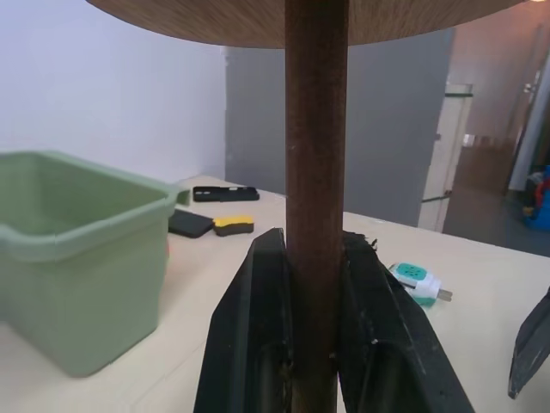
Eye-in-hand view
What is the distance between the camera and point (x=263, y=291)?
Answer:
63 mm.
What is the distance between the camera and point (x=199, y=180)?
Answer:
912 mm.
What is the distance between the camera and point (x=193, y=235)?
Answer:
581 mm.
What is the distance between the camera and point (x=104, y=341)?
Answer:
305 mm.
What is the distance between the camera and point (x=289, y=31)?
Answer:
70 mm.
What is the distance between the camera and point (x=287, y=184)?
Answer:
72 mm.
